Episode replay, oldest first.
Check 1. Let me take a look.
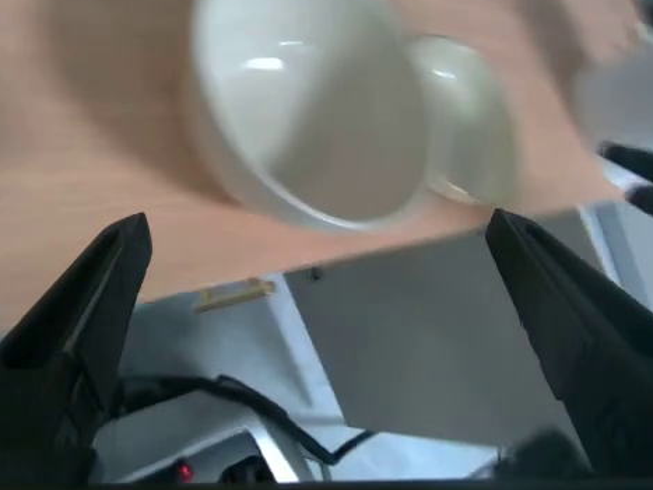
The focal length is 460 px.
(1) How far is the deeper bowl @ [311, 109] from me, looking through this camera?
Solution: ~27.2 cm
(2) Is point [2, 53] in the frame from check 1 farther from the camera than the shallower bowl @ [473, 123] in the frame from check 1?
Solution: no
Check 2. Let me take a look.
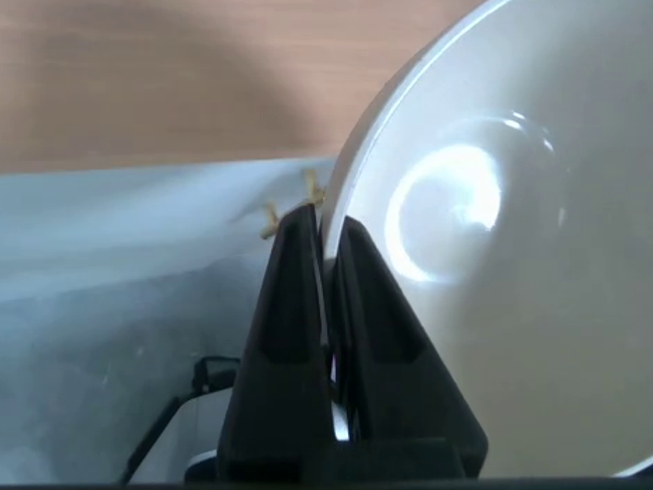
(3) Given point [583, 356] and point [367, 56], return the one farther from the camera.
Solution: point [367, 56]
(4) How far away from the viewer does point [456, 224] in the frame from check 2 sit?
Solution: ~16.0 cm
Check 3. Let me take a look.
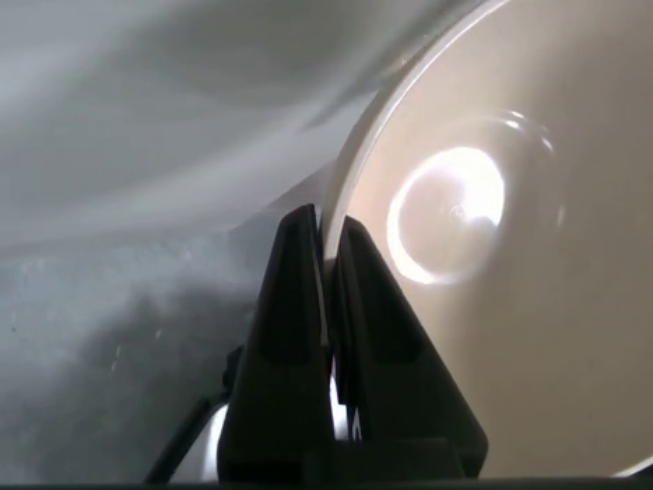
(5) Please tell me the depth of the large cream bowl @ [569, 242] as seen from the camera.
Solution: ~17.5 cm
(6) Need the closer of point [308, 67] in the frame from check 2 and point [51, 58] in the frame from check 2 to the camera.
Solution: point [51, 58] in the frame from check 2
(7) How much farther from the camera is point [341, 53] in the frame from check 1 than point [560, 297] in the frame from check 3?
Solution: 9.2 cm
